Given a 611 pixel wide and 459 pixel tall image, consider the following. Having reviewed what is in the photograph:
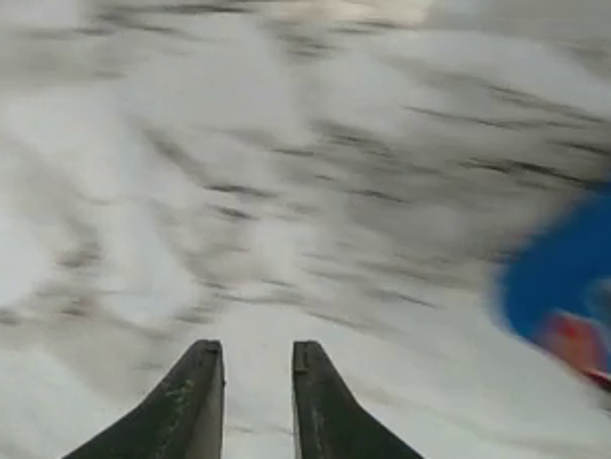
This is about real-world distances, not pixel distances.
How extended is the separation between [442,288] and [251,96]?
57 millimetres

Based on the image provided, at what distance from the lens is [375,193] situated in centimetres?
16.2

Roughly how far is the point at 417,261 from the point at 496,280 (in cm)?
1.7

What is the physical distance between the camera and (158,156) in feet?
0.587

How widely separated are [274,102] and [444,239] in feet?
0.145

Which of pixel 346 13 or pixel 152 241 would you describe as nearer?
pixel 346 13

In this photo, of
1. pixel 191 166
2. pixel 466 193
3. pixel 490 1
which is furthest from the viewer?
pixel 191 166

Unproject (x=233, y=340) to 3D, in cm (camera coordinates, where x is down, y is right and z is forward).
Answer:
(2.9, -1.9, 20.5)

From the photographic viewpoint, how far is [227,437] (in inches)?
9.07

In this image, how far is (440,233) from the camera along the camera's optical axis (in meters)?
0.161

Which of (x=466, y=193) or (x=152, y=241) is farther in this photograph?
(x=152, y=241)

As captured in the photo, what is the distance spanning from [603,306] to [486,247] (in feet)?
0.106

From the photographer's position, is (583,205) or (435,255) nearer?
(583,205)

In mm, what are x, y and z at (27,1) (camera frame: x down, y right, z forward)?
(-49, -59, 168)

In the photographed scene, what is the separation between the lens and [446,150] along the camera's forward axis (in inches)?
5.93

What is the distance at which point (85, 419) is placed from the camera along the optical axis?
0.256 metres

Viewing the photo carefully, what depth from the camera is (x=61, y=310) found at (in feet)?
0.744

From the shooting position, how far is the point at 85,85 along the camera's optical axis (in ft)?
0.576

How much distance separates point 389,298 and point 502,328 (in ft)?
0.082

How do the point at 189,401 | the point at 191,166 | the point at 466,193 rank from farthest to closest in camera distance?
the point at 191,166 > the point at 466,193 > the point at 189,401

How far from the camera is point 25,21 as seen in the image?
0.564 ft

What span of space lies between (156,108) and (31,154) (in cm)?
4.3

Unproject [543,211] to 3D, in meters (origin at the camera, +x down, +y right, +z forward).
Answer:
(-0.003, 0.045, 0.150)
